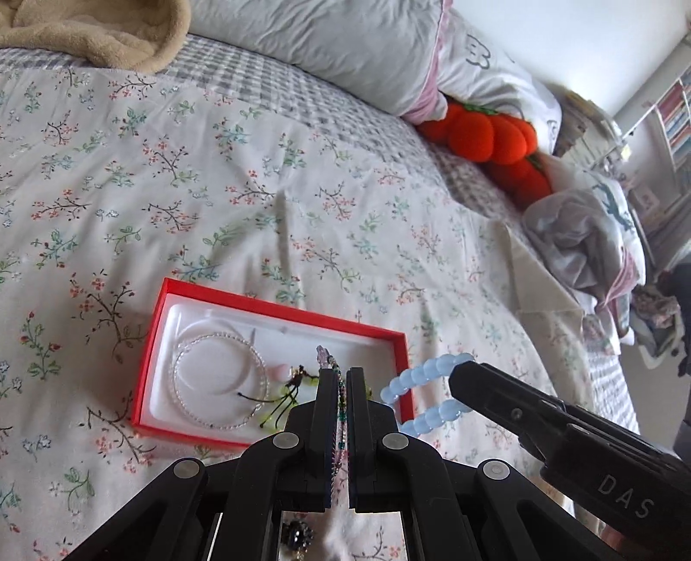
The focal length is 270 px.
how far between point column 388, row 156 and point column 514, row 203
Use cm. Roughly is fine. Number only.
48
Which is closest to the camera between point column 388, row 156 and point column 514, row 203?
point column 388, row 156
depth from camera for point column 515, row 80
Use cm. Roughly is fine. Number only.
70
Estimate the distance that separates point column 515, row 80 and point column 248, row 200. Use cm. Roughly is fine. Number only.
88
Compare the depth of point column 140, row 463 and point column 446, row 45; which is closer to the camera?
point column 140, row 463
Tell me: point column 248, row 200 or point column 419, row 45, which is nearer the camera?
point column 248, row 200
